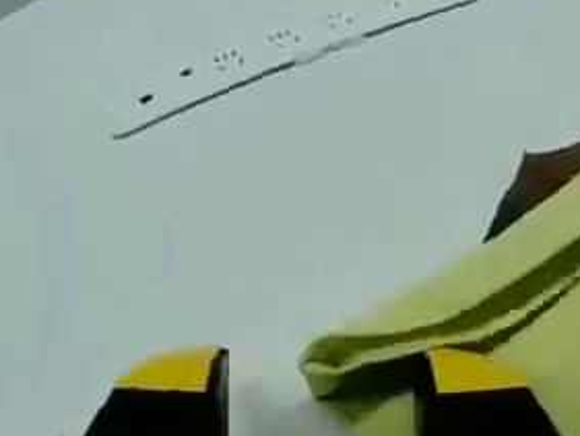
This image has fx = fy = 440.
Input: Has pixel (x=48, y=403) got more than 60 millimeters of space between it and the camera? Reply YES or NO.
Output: YES
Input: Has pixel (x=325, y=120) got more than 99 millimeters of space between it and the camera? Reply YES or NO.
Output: YES
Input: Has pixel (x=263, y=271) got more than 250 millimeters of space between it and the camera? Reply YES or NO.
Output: NO
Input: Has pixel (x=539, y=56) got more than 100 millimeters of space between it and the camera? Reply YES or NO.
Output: YES
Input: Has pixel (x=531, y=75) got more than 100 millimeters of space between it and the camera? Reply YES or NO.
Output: YES
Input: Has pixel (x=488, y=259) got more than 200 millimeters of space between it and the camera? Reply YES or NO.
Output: NO
